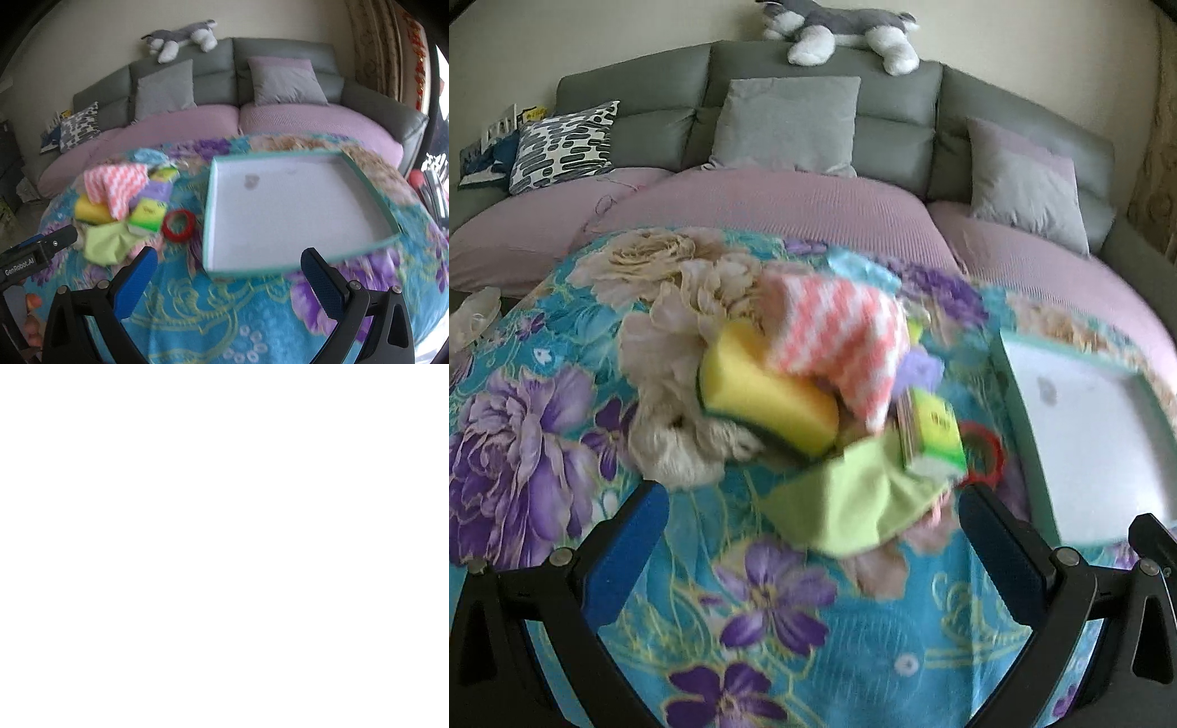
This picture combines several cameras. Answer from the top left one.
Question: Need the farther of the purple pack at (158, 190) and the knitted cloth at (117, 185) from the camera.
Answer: purple pack

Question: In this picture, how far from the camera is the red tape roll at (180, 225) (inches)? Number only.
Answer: 10.5

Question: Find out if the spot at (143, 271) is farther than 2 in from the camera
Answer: yes

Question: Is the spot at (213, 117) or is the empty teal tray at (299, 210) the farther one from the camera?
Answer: spot at (213, 117)

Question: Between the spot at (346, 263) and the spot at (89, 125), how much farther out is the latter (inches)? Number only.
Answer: 28.3

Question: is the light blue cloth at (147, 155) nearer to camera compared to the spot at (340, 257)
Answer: no

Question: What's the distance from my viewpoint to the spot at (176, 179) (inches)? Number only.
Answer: 14.2

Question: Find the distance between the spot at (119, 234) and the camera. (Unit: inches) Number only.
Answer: 8.6

